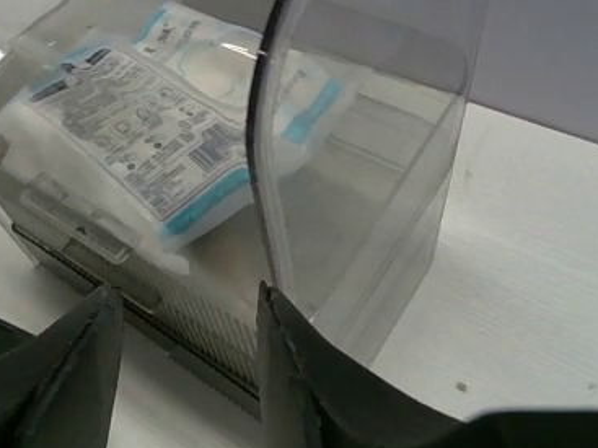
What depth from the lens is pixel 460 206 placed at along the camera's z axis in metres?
0.469

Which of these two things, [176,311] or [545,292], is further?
[545,292]

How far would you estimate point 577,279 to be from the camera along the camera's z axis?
432 millimetres

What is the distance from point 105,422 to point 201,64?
23.0cm

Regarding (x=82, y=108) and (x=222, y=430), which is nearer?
(x=82, y=108)

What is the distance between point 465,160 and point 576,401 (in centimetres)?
18.5

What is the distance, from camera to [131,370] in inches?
16.28

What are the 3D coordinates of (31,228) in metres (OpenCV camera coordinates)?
(-0.167, 0.003, 0.382)

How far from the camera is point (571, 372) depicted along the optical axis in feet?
1.308

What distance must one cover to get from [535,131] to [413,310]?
17.8cm

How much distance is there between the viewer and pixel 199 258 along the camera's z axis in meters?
0.270

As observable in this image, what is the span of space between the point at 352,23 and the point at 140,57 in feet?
0.623

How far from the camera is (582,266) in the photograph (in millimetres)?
437

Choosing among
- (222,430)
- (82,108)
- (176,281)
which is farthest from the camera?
(222,430)

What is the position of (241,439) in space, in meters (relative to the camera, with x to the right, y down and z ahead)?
(-0.035, 0.131, 0.385)

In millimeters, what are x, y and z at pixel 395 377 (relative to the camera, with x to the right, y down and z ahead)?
(58, 94, 403)

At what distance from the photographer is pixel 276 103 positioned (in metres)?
0.136

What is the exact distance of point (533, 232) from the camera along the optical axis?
453 mm

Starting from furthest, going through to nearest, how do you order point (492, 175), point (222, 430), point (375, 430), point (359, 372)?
point (492, 175), point (222, 430), point (359, 372), point (375, 430)

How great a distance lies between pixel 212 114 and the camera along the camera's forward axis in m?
0.298

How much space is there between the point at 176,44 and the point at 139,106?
0.052 meters

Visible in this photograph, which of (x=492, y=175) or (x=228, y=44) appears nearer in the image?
(x=228, y=44)

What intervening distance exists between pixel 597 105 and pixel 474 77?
0.086 m
